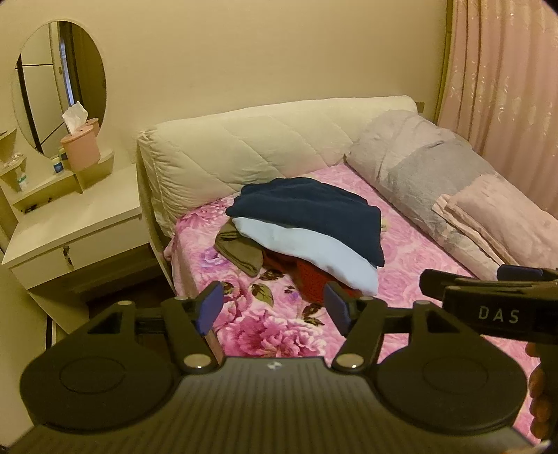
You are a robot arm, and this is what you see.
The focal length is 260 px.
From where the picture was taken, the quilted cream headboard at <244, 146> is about 93.2 cm away.
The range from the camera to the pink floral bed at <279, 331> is 57.3 cm.
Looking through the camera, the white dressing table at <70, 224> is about 68.0 cm away.
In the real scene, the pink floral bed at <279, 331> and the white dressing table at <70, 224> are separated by 75.9 cm, point to point.
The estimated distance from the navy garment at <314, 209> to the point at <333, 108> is 63.2 cm.
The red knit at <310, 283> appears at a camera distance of 63.3 cm.
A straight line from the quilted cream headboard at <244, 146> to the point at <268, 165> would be 12.7 cm long.
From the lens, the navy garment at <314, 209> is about 71.7 cm away.
